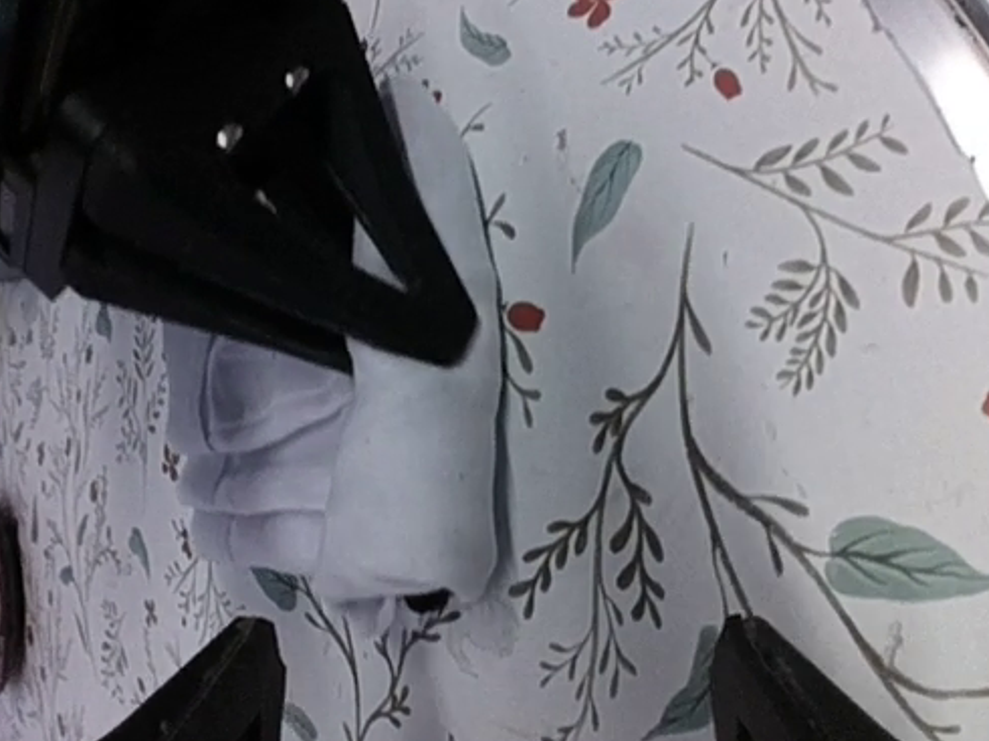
Question: In this wrist-cam shot, is the white cloth @ <344, 481> on the left or the right side of the fingers?
Answer: left

Question: Give the horizontal offset in the image from the fingertips to the flowered table cloth @ <792, 408>.
Answer: right by 5.4 cm

Question: Ignoring left-right and up-down, how far ahead of the fingers along the gripper's pointing direction is the flowered table cloth @ <792, 408>?
Answer: approx. 3.6 cm

